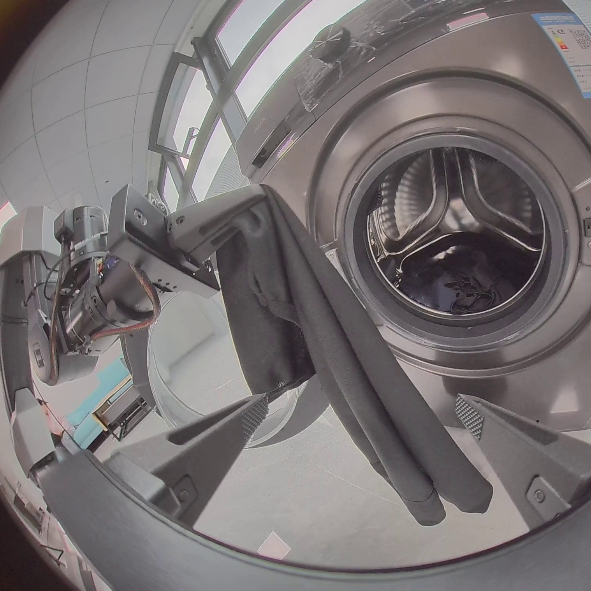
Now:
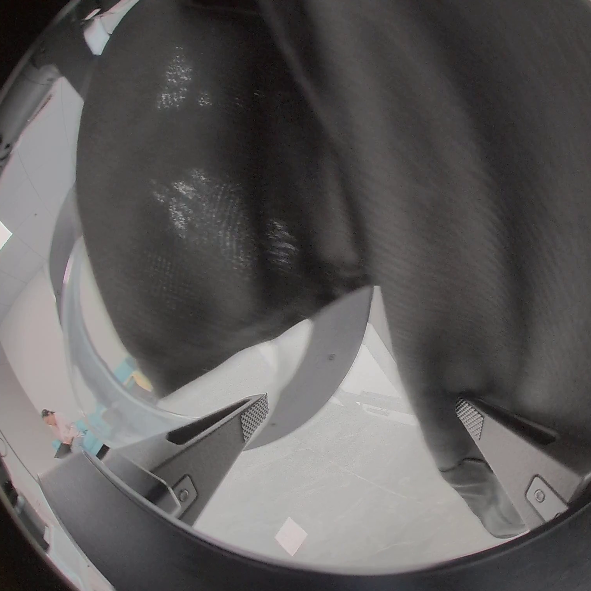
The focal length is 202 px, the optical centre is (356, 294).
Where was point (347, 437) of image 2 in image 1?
[332, 447]
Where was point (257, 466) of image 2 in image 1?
[256, 469]
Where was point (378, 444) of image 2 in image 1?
[355, 453]
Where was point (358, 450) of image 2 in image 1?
[340, 457]
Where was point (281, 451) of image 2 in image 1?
[277, 457]
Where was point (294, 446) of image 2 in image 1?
[289, 453]
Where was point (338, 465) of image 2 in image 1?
[323, 469]
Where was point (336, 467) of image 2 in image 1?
[322, 470]
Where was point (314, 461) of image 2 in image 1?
[305, 465]
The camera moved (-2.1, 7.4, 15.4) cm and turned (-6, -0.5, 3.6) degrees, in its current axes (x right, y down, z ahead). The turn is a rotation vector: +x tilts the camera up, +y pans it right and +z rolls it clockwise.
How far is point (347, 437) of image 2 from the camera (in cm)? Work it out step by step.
In image 1: (332, 447)
Lens distortion: too large to triangulate
Depth ≈ 44.6 cm
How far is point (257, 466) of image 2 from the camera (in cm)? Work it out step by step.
In image 1: (256, 469)
Lens distortion: too large to triangulate
Depth ≈ 45.7 cm
